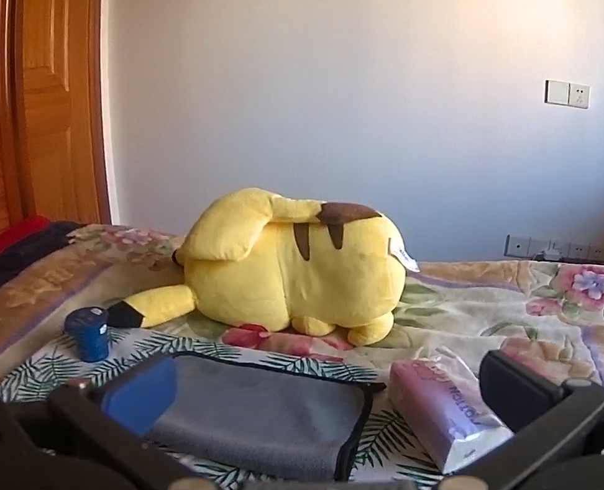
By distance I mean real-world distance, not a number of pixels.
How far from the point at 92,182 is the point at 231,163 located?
640mm

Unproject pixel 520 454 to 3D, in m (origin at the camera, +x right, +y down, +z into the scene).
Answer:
(0.034, 0.033, 0.061)

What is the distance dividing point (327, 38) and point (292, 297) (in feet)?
3.786

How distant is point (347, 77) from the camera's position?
1.558 meters

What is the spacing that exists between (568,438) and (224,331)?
690 mm

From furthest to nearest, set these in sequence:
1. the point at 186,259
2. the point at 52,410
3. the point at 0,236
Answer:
1. the point at 0,236
2. the point at 186,259
3. the point at 52,410

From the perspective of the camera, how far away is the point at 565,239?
1.493 m

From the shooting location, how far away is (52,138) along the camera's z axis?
1.575 metres

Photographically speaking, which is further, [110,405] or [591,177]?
[591,177]

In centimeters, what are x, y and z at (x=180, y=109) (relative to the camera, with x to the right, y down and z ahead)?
(-50.1, -55.1, 178.2)

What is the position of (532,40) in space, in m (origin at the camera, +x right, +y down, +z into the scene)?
(0.775, -0.705, 1.313)

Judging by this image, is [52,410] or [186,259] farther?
[186,259]

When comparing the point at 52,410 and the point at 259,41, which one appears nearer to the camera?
the point at 52,410

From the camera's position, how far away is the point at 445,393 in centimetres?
46.4

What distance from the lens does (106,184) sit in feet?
6.337

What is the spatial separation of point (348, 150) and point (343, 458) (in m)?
1.352

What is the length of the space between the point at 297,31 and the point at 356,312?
1.228 meters

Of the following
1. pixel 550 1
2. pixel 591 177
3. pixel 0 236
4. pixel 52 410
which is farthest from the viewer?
pixel 591 177

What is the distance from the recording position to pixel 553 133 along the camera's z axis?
1.392 meters

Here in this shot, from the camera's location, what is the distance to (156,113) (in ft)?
5.960

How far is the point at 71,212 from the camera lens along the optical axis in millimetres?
1745

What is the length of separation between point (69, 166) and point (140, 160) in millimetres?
329

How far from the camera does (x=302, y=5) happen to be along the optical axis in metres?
1.510
